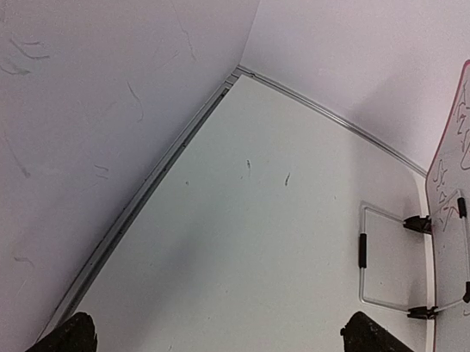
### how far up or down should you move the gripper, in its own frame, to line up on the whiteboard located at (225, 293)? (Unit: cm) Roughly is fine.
17 down

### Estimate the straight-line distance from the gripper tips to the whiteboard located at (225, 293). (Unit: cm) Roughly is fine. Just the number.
25

